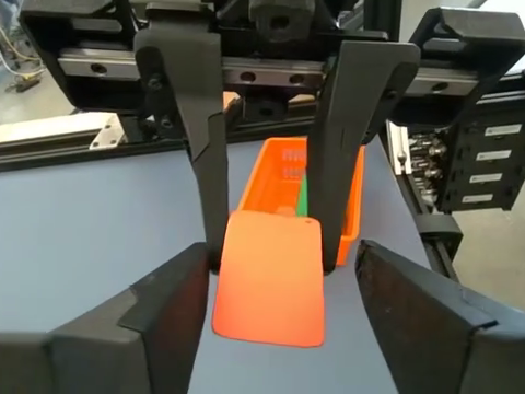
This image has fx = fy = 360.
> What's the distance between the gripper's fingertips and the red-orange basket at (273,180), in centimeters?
33
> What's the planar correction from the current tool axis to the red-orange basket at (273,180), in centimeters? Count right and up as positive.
(2, -7)
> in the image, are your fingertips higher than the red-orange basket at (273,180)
no
